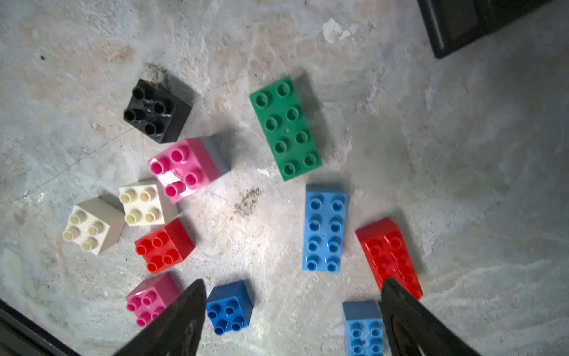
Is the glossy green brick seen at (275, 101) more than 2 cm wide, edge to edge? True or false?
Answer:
true
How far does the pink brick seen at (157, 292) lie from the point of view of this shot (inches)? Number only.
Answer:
6.9
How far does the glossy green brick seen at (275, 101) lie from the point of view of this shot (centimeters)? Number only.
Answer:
13.8
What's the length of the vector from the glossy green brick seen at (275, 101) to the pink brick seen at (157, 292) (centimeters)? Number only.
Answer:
18.2
